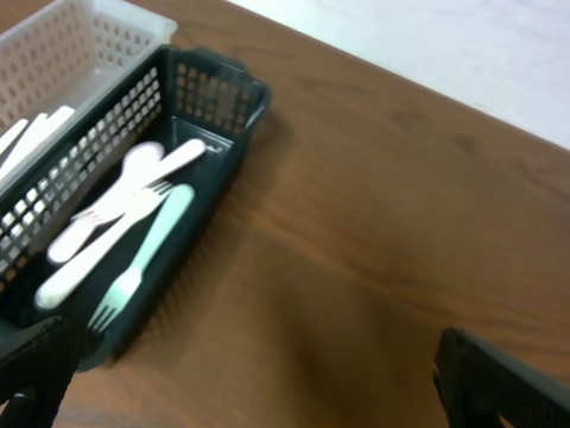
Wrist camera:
Tell me how far into the scene the surface at (384, 143) sits, measured from the camera.
1) 19.4 inches 2) 27.8 inches
1
How far does the camera sit from the surface at (65, 81)?
1) 1.6 inches 2) 16.6 inches 3) 7.6 inches 4) 3.5 inches
2
Say the depth of the surface at (286, 237).
1) 10.6 inches 2) 15.3 inches
2
i need the depth for the surface at (181, 36)
1) 20.7 inches 2) 14.4 inches 3) 10.1 inches
1
What distance is the surface at (352, 182) from the camera at?
1) 17.6 inches 2) 35.3 inches
1
What's the depth to the surface at (545, 64)?
1) 6.7 inches 2) 11.5 inches 3) 33.7 inches 4) 19.6 inches
4
Please compute the straight-line distance between the surface at (65, 81) and the surface at (352, 182).
1) 62.4 inches 2) 29.3 inches 3) 133.0 inches 4) 13.7 inches
4
Give the depth of the surface at (271, 312) relative to the camera.
1) 13.5 inches 2) 8.4 inches 3) 21.7 inches
1
